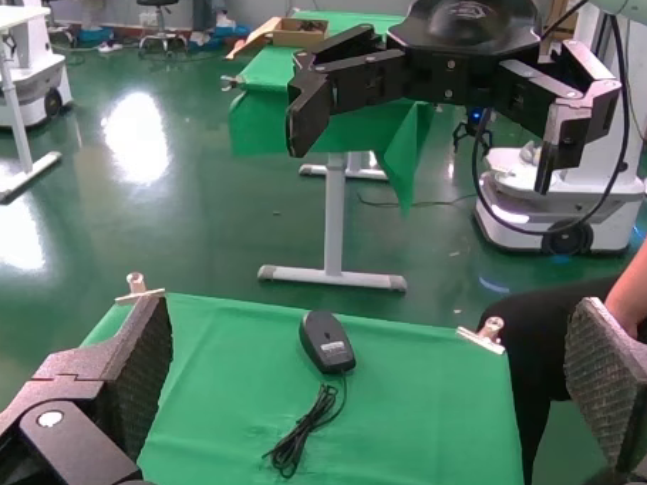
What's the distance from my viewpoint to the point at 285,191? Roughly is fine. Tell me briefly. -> The estimated depth of the point at 285,191 from the camera is 3.3 meters.
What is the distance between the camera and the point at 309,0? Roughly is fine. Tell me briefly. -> The range from the camera to the point at 309,0 is 5.6 meters.
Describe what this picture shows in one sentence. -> A black wired mouse lies on a cloth-covered table in front of a robot gripper, with another table and white robot bases on a shiny floor behind it.
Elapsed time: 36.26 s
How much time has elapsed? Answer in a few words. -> 36.26 seconds
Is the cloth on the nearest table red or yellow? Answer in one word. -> Green
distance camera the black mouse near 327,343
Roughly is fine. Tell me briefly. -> In camera coordinates, the black mouse near 327,343 has a depth of 0.9 meters.
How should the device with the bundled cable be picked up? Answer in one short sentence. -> Grip it gently by the sides of its body rather than pulling on the cable.
